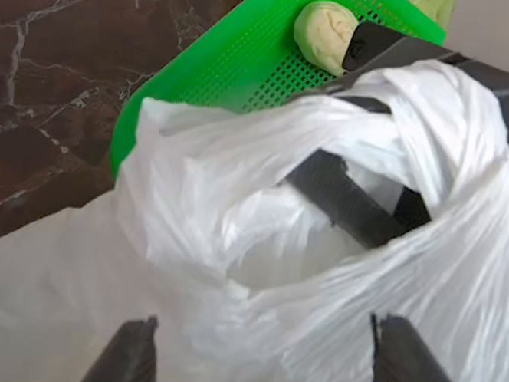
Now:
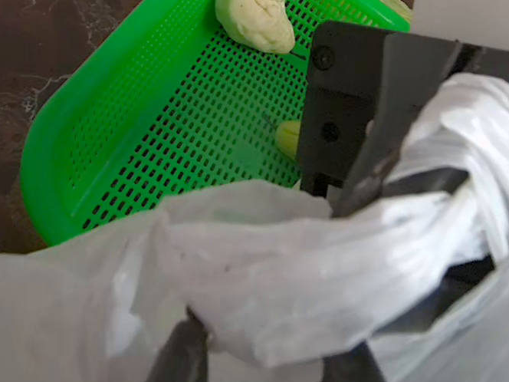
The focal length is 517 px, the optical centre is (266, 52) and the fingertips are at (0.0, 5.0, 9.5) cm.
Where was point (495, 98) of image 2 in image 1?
[445, 77]
